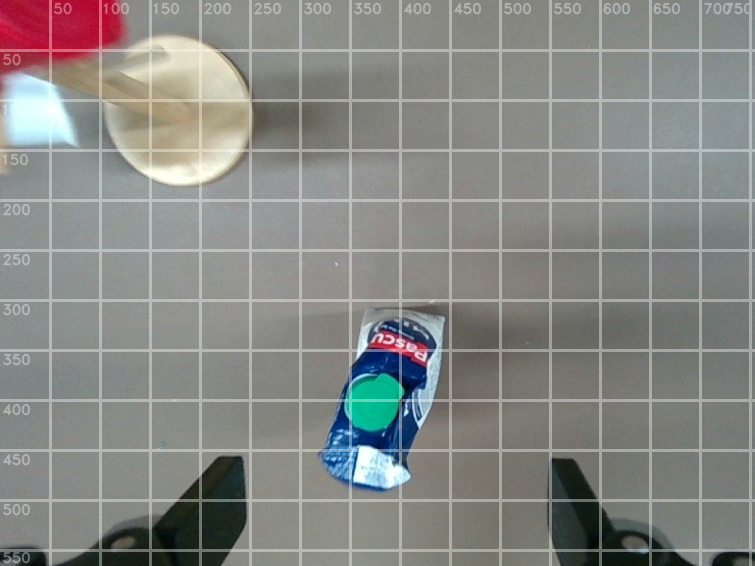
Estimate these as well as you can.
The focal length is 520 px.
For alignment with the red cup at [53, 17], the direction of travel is left.
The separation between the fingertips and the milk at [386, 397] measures 0.140 meters.
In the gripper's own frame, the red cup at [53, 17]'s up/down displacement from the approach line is 0.158 meters up.
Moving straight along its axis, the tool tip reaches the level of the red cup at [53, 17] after 0.032 meters.
